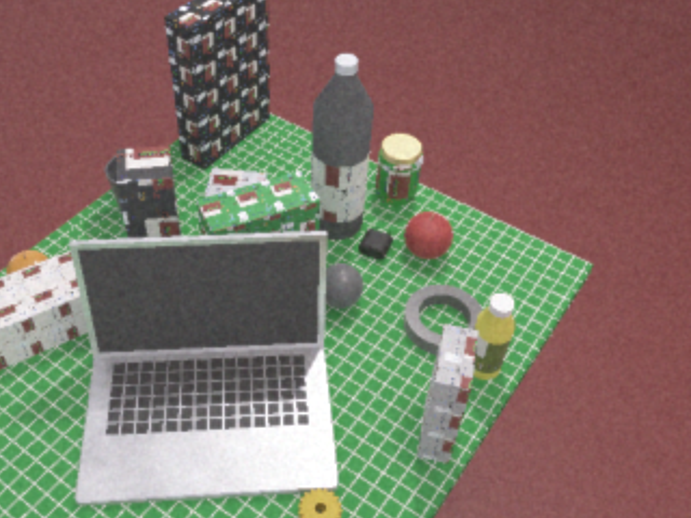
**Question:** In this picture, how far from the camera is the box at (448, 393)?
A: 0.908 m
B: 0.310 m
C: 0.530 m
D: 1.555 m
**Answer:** A

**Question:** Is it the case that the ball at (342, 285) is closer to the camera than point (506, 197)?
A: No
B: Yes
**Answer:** B

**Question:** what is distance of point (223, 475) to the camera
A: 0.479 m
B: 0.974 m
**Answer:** B

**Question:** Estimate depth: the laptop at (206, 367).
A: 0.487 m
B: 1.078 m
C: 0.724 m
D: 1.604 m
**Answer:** B

